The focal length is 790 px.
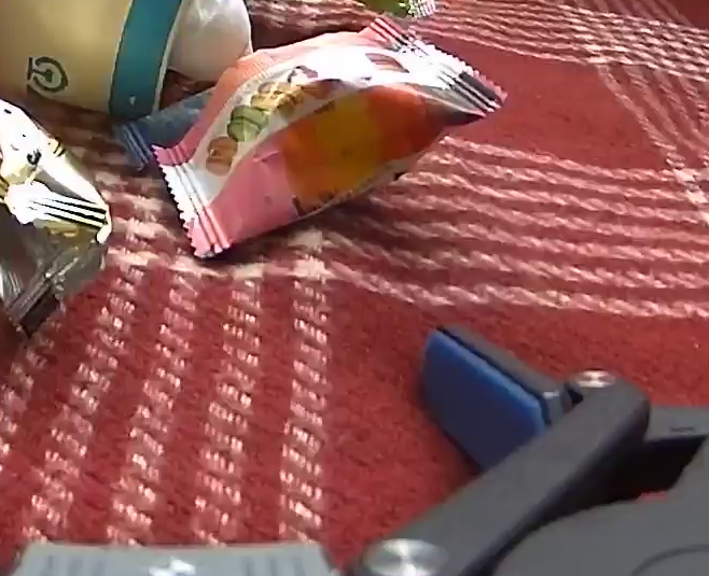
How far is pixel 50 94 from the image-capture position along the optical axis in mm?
222

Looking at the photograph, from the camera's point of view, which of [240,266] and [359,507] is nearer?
[359,507]

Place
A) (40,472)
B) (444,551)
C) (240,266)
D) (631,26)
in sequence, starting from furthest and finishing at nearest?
(631,26)
(240,266)
(40,472)
(444,551)

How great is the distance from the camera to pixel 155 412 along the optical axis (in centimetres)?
14.1

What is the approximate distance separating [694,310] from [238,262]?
0.114 m

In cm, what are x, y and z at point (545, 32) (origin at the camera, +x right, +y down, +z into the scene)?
(8.9, -10.9, 34.0)

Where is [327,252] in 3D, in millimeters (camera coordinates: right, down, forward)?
(-6, -8, 185)

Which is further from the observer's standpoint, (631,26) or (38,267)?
(631,26)

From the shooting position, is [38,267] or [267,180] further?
[267,180]

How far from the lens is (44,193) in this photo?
0.480ft

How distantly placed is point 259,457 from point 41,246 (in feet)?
0.198

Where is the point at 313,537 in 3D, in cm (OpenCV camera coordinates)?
(-0.5, 4.0, 12.5)

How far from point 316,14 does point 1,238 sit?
7.90 inches

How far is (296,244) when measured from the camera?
18.7cm

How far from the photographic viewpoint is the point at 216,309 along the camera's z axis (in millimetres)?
167

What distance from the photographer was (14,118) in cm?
15.4

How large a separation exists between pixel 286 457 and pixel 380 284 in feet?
0.183

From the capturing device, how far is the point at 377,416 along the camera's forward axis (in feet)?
0.491

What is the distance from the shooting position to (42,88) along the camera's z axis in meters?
0.222

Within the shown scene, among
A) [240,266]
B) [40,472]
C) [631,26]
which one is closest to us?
[40,472]

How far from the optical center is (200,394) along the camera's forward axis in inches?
5.80

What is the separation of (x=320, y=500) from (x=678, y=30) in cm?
34.0

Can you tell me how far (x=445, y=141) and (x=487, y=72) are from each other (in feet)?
0.222
